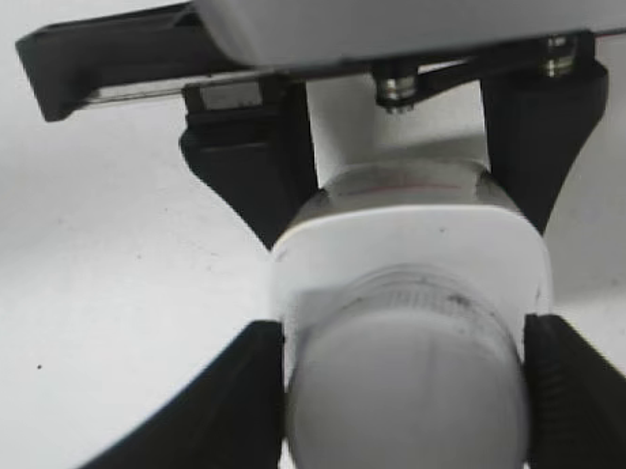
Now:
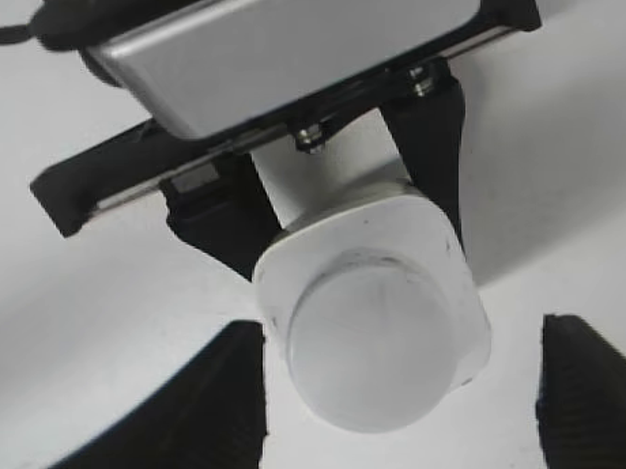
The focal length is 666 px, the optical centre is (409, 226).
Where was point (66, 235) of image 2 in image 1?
[49, 118]
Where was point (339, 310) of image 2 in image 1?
[381, 356]
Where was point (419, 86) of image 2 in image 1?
[553, 63]
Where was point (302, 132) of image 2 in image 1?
[390, 82]
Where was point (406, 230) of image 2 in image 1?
[492, 257]
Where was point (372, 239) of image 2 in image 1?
[444, 257]
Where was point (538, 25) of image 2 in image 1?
out of view
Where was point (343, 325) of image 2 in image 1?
[381, 378]
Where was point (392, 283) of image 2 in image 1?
[465, 339]
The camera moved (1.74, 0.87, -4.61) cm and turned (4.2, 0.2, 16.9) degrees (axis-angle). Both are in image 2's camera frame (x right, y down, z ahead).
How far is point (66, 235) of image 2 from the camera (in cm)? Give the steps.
Same point in image 1: (49, 118)
Lens distortion: small
With the camera's turn undone = (49, 118) rotated by (-4.2, -0.2, -16.9) degrees = (38, 276)
Parallax in y = 276 - 235 = 41 px
Pixels from centre = 276 - 226 = 50 px
Depth = (focal length * move down - pixels from centre * move ahead) / parallax = (666 * 0.87 - 50 * (-4.61)) / 41 = (579.42 - (-230.5)) / 41 = 809.92 / 41 = 19.8 cm
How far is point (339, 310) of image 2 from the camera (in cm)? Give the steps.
Same point in image 1: (381, 356)
Lens distortion: small
With the camera's turn undone = (381, 356) rotated by (-4.2, -0.2, -16.9) degrees = (425, 410)
Parallax in y = 410 - 310 = 100 px
Pixels from centre = 410 - 226 = 184 px
Depth = (focal length * move down - pixels from centre * move ahead) / parallax = (666 * 0.87 - 184 * (-4.61)) / 100 = (579.42 - (-848.24)) / 100 = 1427.66 / 100 = 14.3 cm
